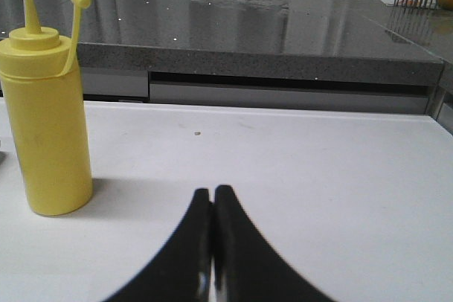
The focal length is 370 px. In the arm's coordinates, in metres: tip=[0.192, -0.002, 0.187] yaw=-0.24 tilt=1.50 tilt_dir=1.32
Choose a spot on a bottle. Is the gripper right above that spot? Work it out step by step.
Bottle: at (39, 68)
Going straight down, the gripper lands: below the image
Offset right in the image ≈ -0.142 m
Offset up in the image ≈ 0.189 m
Image right, in the arm's axes = (cos(yaw), sin(yaw)) = (cos(-0.24), sin(-0.24)) = (0.971, -0.238)
Image up, in the arm's axes = (-sin(yaw), cos(yaw)) = (0.238, 0.971)
Move = offset right * image right + offset up * image up = -0.142 * (0.971, -0.238) + 0.189 * (0.238, 0.971) = (-0.093, 0.217) m
New position = tip + move = (0.192, -0.002) + (-0.093, 0.217) = (0.099, 0.215) m
Length of the move = sqrt((-0.093)^2 + 0.217^2) = 0.236 m
Lined up (within 0.02 m)? 0.236 >= 0.02, so no
